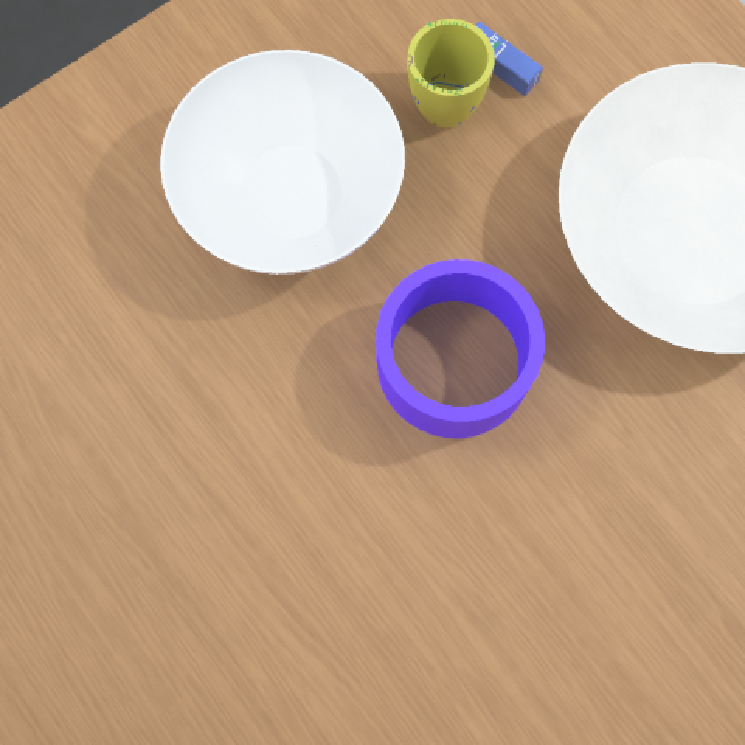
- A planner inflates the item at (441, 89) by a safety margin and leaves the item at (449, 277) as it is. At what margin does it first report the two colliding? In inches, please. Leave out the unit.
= 3.9
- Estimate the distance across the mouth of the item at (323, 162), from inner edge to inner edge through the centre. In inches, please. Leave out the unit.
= 5.3
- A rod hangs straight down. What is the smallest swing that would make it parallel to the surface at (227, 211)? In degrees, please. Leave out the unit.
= 51
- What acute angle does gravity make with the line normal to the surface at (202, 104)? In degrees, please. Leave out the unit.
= 63
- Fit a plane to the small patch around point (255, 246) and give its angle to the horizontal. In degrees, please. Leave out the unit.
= 41
